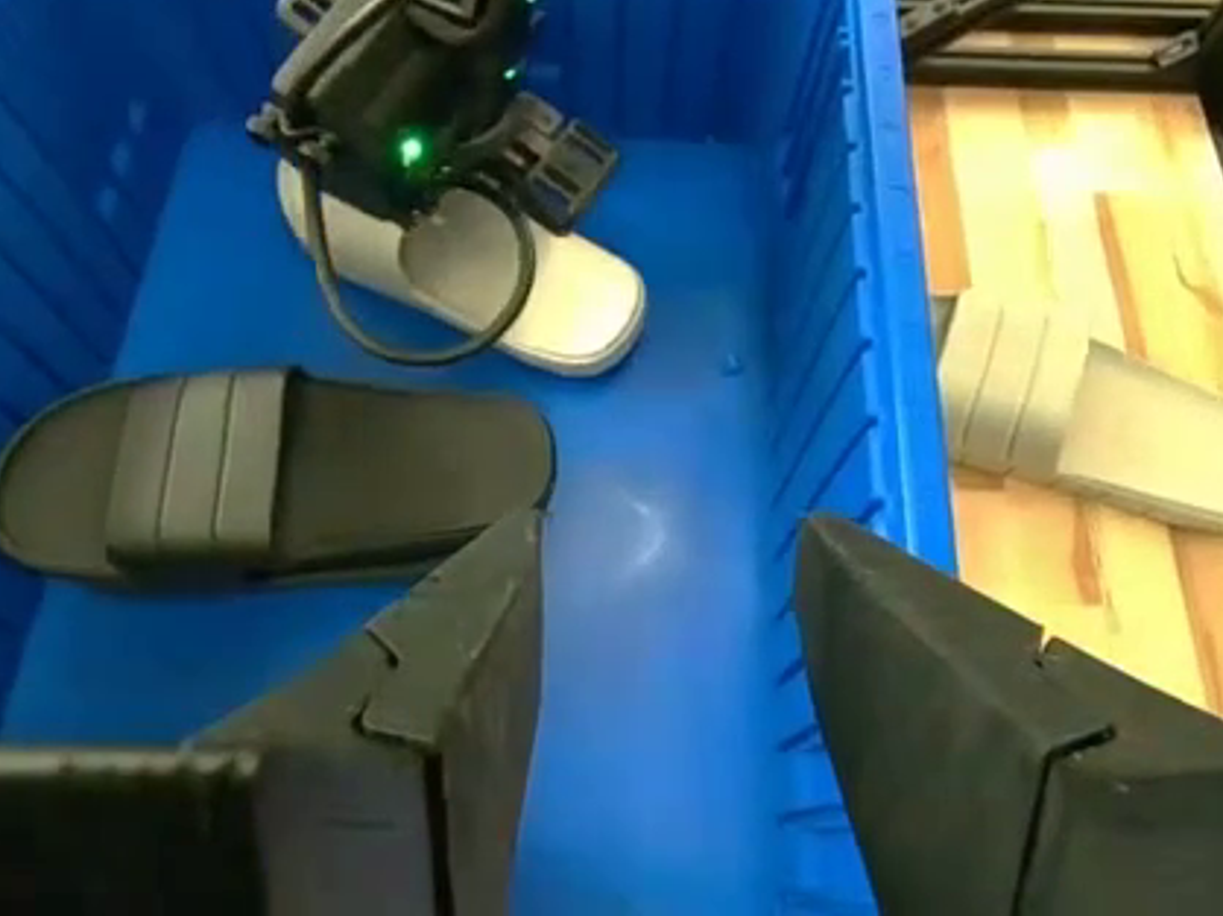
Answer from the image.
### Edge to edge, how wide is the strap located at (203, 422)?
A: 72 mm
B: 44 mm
A

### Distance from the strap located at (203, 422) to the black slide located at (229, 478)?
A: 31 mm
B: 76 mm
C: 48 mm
A

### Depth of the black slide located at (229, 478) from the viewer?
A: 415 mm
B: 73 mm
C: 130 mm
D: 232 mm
A

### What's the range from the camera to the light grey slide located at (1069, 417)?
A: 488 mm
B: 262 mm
A

